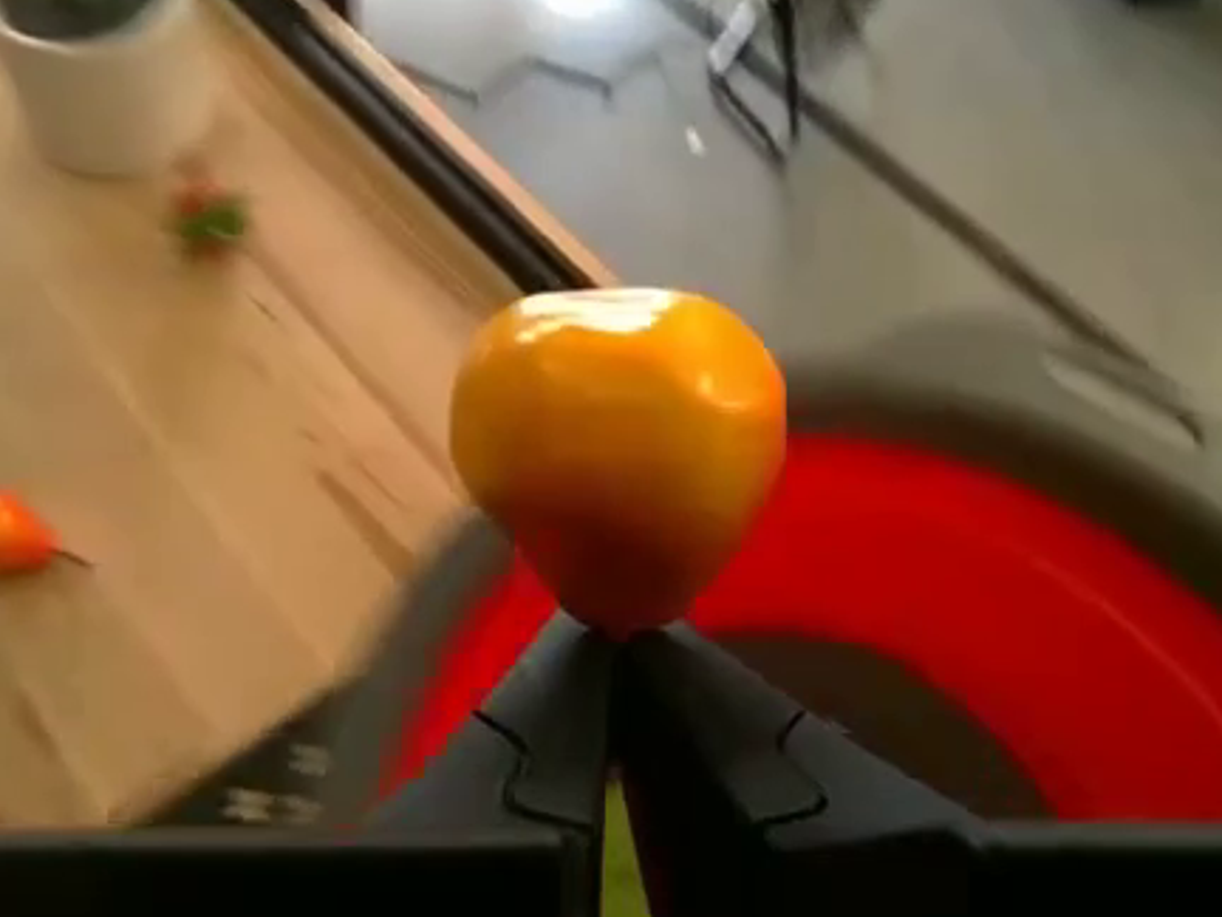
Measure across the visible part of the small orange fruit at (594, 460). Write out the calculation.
Actual size ≈ 2.9 cm
Opposite edges: (516, 539), (736, 318)
Size in pixels = sqrt((736 - 516)^2 + (539 - 318)^2) = 312 px
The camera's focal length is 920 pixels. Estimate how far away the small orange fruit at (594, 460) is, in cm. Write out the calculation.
Depth = focal length * actual size / size in pixels = 920 * 2.9 / 312 = 8.6 cm
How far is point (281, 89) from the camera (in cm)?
49.9
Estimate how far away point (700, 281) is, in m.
1.597
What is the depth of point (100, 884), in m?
0.034
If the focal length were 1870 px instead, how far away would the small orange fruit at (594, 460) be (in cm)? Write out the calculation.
Depth = focal length * actual size / size in pixels = 1870 * 2.9 / 312 = 17.4 cm
